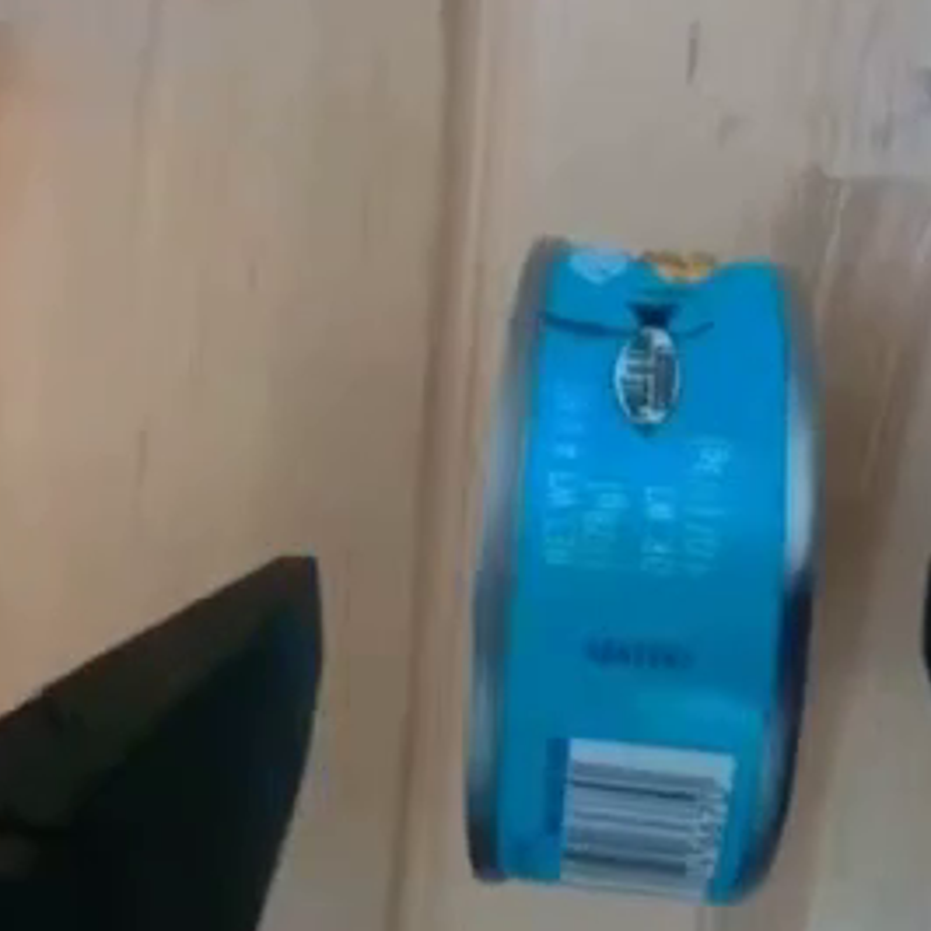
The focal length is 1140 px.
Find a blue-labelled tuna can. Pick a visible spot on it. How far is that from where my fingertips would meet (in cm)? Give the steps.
Where the fingertips would meet: pixel (633, 596), depth: about 11.0 cm
Blue-labelled tuna can: pixel (652, 453), depth: about 11.5 cm
Forward = object depth - fingertip depth = 11.5 - 11.0 = 0.5 cm
Right of the fingertips: about 0.3 cm
Down from the fingertips: about -1.4 cm
Total distance = sqrt(forward^2 + right^2 + down^2) = sqrt(0.5^2 + 0.3^2 + (-1.4)^2) = 1.5 cm
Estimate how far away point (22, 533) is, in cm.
21.2
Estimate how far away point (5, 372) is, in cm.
21.1
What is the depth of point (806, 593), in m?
0.113
